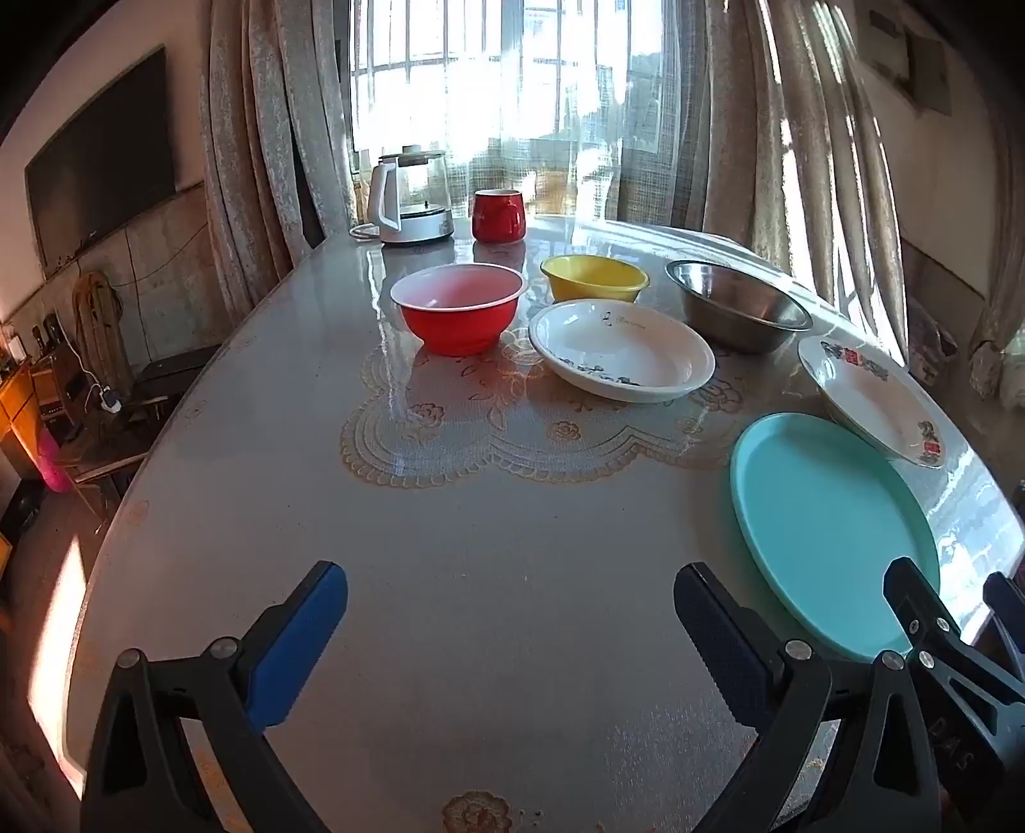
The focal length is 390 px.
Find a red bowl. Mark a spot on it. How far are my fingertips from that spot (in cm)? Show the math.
Where the fingertips would meet: pixel (505, 547), depth: about 13.1 cm
Red bowl: pixel (460, 311), depth: about 26.3 cm
Forward = object depth - fingertip depth = 26.3 - 13.1 = 13.2 cm
Right of the fingertips: about -3.2 cm
Down from the fingertips: about -12.9 cm
Total distance = sqrt(forward^2 + right^2 + down^2) = sqrt(13.2^2 + (-3.2)^2 + (-12.9)^2) = 18.7 cm
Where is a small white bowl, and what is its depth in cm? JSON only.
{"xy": [621, 351], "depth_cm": 32.0}
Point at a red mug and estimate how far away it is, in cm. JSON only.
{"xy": [500, 218], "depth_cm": 52.7}
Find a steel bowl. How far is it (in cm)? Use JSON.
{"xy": [713, 305], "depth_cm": 30.0}
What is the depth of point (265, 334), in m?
0.365
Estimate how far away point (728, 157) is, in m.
0.711
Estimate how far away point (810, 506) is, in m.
0.196
